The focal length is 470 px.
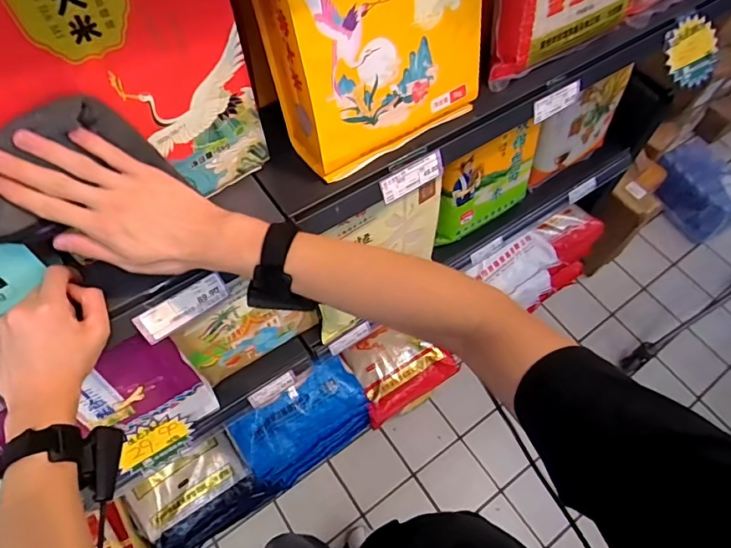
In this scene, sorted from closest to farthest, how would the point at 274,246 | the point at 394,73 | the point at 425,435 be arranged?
the point at 274,246 < the point at 394,73 < the point at 425,435

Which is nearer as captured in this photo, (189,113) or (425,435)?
(189,113)

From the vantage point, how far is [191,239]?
1.378ft

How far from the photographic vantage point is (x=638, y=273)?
2165 millimetres

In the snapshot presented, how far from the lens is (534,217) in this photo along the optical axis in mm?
1216

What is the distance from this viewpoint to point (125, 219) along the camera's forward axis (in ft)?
1.345

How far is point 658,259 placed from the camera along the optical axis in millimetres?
2207

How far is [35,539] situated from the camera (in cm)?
32.3

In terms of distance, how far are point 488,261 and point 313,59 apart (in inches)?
30.40

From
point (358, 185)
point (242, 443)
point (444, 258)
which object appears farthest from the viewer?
point (444, 258)

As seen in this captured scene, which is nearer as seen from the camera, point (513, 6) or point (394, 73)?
point (394, 73)

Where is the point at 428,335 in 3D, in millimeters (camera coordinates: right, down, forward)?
(54, 53, 406)

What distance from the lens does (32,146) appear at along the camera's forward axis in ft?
1.254

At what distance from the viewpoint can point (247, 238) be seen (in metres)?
0.422

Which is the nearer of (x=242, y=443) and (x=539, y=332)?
(x=539, y=332)

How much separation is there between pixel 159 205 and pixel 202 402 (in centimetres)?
53.7

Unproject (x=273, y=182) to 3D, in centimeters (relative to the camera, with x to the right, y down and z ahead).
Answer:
(-12.0, -12.0, 62.0)

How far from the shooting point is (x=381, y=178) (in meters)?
0.606

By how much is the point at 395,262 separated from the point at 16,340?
0.344 meters

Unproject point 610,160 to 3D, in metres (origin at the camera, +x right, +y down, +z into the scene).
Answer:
(0.628, -0.290, 1.207)

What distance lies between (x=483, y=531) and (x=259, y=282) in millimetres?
465

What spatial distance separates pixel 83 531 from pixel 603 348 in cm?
202.9
